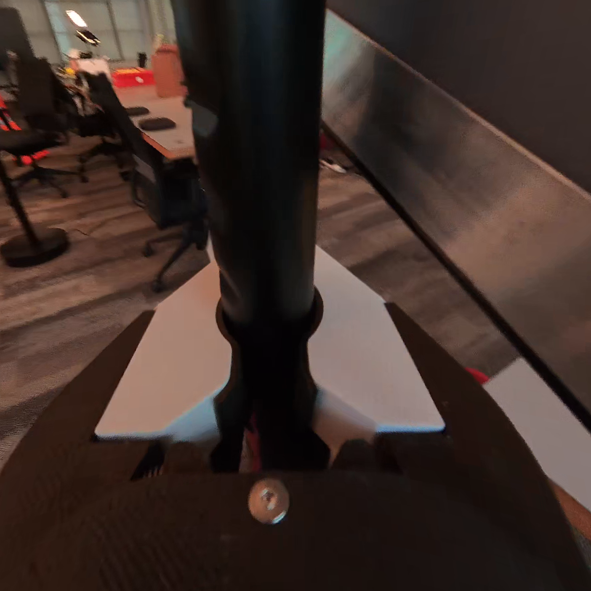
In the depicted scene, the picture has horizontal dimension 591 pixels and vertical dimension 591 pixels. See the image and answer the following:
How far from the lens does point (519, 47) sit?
6.8 centimetres

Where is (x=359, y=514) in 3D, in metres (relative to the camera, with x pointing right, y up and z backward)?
(0.009, -0.031, -0.053)

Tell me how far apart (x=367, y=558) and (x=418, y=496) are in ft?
0.04

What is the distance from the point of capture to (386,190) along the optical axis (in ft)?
0.32

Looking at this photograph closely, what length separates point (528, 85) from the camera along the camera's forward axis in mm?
68

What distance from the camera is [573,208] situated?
0.213 ft

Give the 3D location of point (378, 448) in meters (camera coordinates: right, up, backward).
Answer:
(0.015, -0.027, -0.067)

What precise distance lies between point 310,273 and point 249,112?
0.04 m

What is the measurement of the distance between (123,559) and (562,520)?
0.06 metres

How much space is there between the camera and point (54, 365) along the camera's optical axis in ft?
4.42

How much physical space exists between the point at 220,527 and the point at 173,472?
0.043 ft

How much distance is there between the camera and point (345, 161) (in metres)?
3.37

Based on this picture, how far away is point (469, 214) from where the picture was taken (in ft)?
0.26

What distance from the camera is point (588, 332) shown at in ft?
0.21

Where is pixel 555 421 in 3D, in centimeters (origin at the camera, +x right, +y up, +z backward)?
(27.2, -12.8, -39.4)

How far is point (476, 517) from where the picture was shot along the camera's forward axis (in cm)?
5.5
